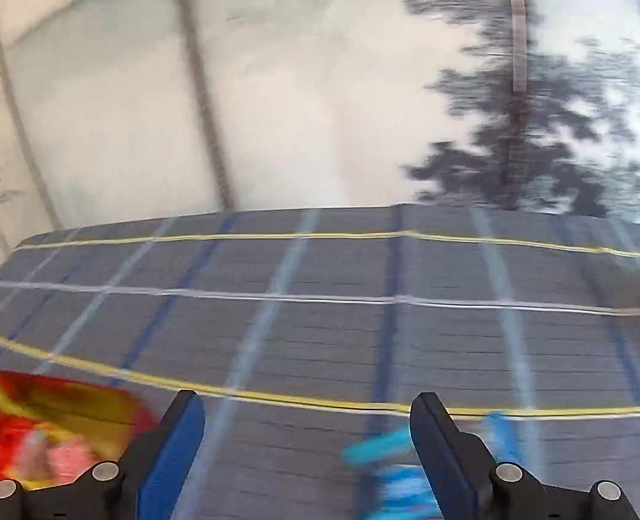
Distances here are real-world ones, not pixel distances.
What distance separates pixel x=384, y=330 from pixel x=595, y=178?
53.2 cm
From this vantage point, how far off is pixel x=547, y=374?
22.7 cm
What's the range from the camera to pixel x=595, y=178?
51.5 cm
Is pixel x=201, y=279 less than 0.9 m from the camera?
yes
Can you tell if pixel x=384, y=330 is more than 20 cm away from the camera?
yes
